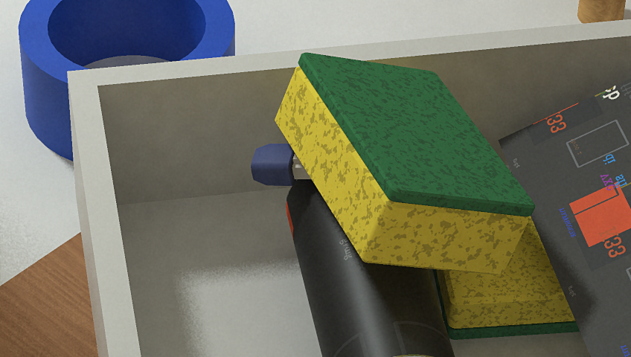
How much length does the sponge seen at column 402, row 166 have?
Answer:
about 12.2 cm
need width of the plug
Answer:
about 2.2 cm
